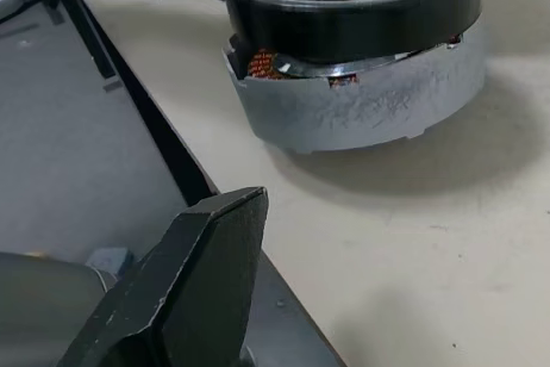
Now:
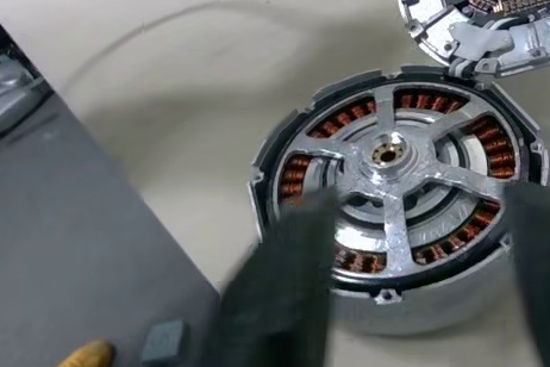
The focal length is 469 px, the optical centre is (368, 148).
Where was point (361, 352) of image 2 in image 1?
[305, 204]
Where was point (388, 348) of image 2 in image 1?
[329, 204]
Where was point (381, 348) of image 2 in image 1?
[323, 203]
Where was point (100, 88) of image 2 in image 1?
out of view
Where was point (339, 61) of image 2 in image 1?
out of view
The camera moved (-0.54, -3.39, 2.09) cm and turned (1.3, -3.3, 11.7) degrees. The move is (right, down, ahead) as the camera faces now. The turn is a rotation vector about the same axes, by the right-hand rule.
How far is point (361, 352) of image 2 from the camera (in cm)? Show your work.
Match in image 1: (305, 204)
Lens distortion: small
Corrected for the turn = (305, 204) rotated by (-1.3, 3.3, -11.7) degrees = (346, 223)
Parallax in y = 223 - 352 = -129 px
Pixels from centre = 223 - 148 = 75 px
Depth = (focal length * move down - pixels from centre * move ahead) / parallax = (469 * (-3.39) - 75 * 2.09) / (-129) = (-1589.91 - 156.75) / (-129) = -1746.66 / (-129) = 13.5 cm
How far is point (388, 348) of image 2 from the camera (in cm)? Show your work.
Match in image 1: (329, 204)
Lens distortion: small
Corrected for the turn = (329, 204) rotated by (-1.3, 3.3, -11.7) degrees = (369, 219)
Parallax in y = 219 - 348 = -129 px
Pixels from centre = 219 - 148 = 71 px
Depth = (focal length * move down - pixels from centre * move ahead) / parallax = (469 * (-3.39) - 71 * 2.09) / (-129) = (-1589.91 - 148.39) / (-129) = -1738.3 / (-129) = 13.5 cm
